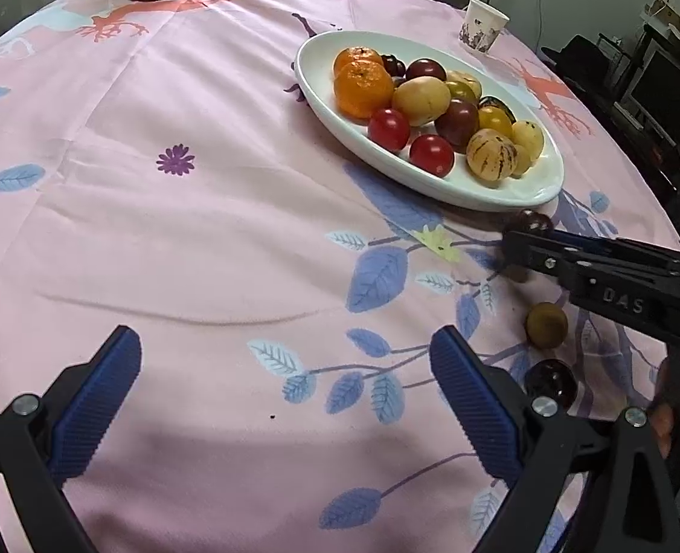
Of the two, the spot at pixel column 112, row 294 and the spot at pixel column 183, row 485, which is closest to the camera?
the spot at pixel column 183, row 485
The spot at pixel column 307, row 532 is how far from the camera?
12 cm
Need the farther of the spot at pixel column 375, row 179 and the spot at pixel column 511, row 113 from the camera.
the spot at pixel column 511, row 113
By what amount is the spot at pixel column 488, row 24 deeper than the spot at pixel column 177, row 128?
22 cm
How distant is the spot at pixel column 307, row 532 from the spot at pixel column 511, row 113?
37 cm
